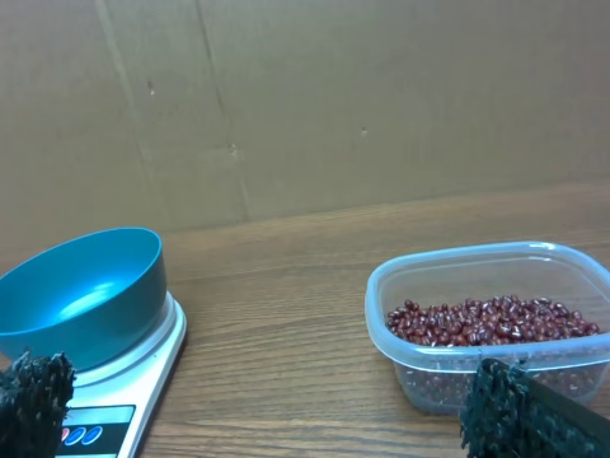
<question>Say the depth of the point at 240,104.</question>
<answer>58cm.</answer>
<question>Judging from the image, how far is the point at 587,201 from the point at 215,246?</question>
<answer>48cm.</answer>
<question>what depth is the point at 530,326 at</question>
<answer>30cm.</answer>
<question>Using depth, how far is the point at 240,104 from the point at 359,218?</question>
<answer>23cm.</answer>
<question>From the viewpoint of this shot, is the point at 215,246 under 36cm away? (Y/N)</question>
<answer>N.</answer>
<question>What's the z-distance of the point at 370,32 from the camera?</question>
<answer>53cm.</answer>
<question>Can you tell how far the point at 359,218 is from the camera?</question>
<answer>60cm.</answer>
